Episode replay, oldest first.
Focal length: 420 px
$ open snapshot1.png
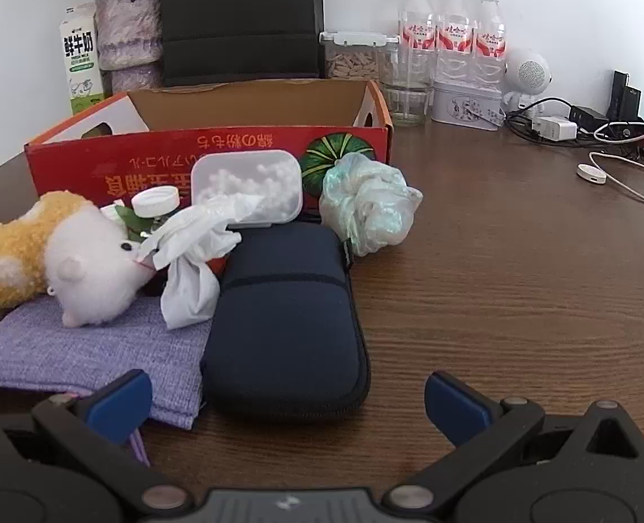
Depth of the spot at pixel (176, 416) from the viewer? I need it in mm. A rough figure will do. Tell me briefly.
Roughly 165 millimetres.
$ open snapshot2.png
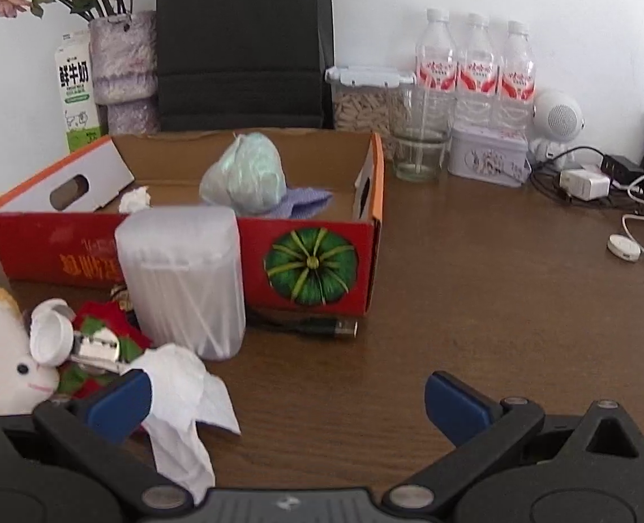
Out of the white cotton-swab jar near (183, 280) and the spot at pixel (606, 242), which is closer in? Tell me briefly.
The white cotton-swab jar near (183, 280) is nearer the lens.
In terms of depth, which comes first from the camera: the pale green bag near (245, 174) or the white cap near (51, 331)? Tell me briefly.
the white cap
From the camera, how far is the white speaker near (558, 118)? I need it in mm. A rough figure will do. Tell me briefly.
Approximately 530 millimetres.
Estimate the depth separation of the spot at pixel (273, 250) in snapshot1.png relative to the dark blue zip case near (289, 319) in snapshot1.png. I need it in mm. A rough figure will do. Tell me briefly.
It's 40 millimetres farther away.
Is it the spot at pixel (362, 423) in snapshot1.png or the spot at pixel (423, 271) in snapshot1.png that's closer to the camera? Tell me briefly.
The spot at pixel (362, 423) in snapshot1.png sits closer.
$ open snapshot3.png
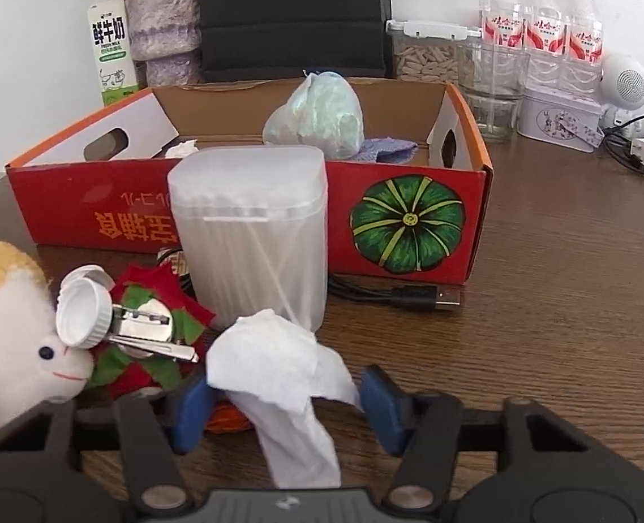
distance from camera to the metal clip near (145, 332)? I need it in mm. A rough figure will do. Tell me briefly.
Depth: 165 millimetres.
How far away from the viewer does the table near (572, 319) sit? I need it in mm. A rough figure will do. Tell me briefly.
The table near (572, 319) sits about 209 millimetres away.
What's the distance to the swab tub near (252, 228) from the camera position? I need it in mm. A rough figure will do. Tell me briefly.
The depth is 166 millimetres.
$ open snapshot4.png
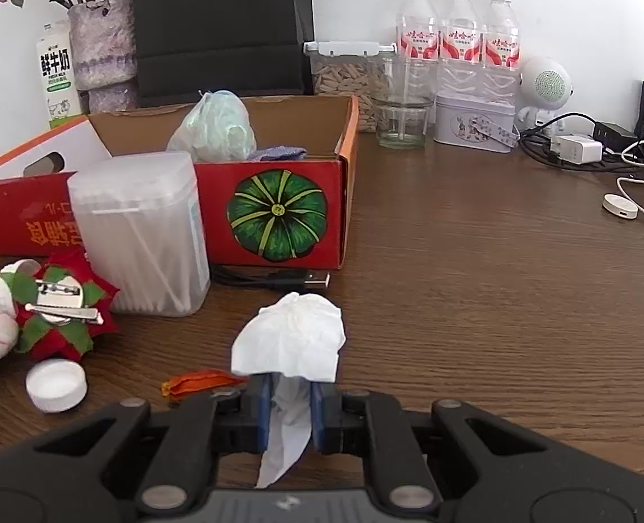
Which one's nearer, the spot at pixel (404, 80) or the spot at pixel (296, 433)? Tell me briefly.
I'd say the spot at pixel (296, 433).
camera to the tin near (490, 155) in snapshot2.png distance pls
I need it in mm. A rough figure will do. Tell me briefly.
The camera is 514 millimetres from the tin near (490, 155) in snapshot2.png.
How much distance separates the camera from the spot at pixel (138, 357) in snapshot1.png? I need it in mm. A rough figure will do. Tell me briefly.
183 millimetres or so.
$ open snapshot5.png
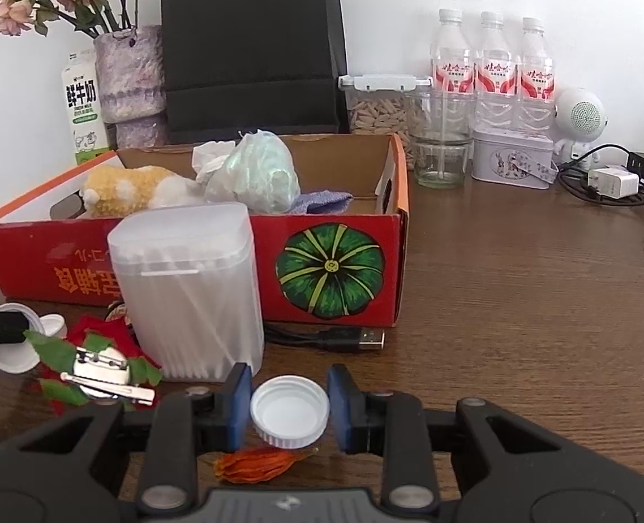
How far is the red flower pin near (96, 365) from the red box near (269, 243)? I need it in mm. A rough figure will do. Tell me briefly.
That's roughly 110 millimetres.
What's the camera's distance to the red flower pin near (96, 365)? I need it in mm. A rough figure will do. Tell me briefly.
That's 170 millimetres.
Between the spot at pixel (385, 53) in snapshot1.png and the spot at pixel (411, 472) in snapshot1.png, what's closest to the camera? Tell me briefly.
It's the spot at pixel (411, 472) in snapshot1.png.
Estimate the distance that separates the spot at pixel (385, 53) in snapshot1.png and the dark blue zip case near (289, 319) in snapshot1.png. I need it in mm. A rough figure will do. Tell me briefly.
About 523 millimetres.
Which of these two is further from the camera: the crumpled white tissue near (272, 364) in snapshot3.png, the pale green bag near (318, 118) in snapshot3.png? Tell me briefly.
the pale green bag
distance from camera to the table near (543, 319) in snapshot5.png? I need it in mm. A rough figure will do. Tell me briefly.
Looks like 244 millimetres.
